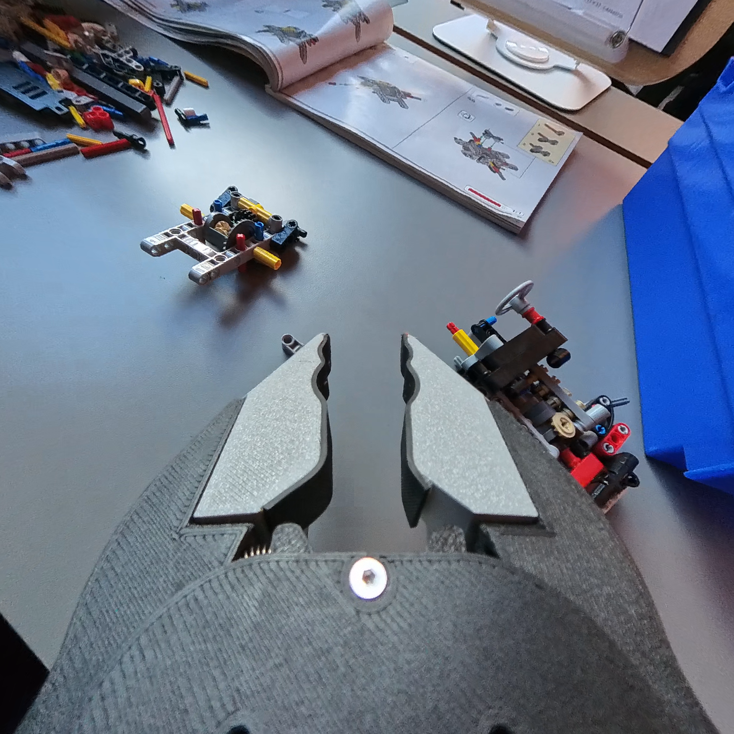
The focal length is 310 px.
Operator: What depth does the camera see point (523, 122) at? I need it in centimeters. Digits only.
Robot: 33.3
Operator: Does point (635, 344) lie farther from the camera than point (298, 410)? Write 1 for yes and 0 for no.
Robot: 1
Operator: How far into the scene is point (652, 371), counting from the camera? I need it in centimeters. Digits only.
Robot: 19.9
